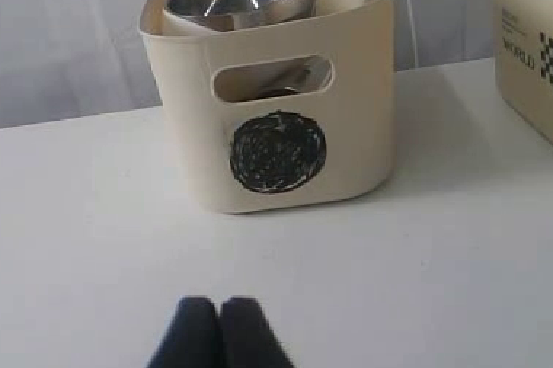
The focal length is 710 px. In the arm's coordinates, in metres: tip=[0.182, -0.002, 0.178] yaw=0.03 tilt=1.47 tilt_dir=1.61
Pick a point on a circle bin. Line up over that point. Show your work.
Circle bin: pixel (267, 153)
Going straight down, the gripper lands: below the picture
Error right in the picture ≈ 0.020 m
Error up in the picture ≈ 0.347 m
Picture right, in the arm's axes = (cos(yaw), sin(yaw)) = (cos(0.03), sin(0.03)) = (1.000, 0.030)
Picture up, in the arm's axes = (-sin(yaw), cos(yaw)) = (-0.030, 1.000)
Move = error right × picture right + error up × picture up = 0.020 × (1.000, 0.030) + 0.347 × (-0.030, 1.000) = (0.010, 0.348) m
Target = tip + move = (0.182, -0.002) + (0.010, 0.348) = (0.192, 0.346) m
Length of the move = √(0.010² + 0.348²) = 0.348 m
Lined up already (within 0.02 m)? 0.348 ≥ 0.02, so no
